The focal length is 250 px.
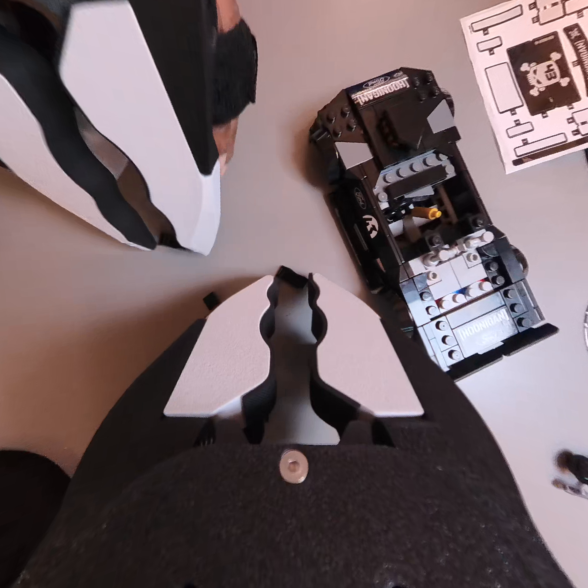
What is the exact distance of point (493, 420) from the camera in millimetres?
152

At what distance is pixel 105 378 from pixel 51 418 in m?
0.035

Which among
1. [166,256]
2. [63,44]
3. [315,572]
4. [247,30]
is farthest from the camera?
[166,256]

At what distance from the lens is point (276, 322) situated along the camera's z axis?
0.148 meters

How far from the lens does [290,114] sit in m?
0.154

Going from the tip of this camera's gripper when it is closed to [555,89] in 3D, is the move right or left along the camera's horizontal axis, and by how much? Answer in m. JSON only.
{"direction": "right", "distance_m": 0.168}

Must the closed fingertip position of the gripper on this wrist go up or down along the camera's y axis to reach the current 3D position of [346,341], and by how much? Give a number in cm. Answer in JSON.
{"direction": "down", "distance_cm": 2.5}

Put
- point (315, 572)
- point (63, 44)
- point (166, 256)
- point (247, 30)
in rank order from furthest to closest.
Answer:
point (166, 256)
point (247, 30)
point (63, 44)
point (315, 572)

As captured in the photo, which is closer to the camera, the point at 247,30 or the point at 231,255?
the point at 247,30

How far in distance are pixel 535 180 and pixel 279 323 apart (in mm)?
190

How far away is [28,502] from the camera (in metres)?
0.122

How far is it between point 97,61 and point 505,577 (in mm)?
130

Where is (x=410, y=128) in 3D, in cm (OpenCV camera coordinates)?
(5.7, -8.1, 12.0)

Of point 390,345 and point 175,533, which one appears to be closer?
point 175,533

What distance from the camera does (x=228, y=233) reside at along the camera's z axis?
149 millimetres

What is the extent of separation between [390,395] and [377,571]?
0.118 ft

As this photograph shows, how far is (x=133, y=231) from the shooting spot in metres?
0.122

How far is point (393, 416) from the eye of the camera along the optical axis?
0.205ft

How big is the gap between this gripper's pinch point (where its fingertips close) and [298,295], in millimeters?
11

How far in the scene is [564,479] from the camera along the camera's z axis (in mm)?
152

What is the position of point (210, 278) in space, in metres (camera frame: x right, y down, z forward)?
(-0.050, -0.009, 0.147)

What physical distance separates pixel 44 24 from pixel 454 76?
210 mm

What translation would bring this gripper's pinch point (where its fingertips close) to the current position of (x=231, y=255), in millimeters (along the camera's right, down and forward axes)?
(-38, -15, 4)

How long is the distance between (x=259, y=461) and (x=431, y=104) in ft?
0.572

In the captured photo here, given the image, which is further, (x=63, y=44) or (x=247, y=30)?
(x=247, y=30)

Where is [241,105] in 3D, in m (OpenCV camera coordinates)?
(-0.019, -0.068, 0.089)

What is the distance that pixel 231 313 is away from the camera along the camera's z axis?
0.098 m
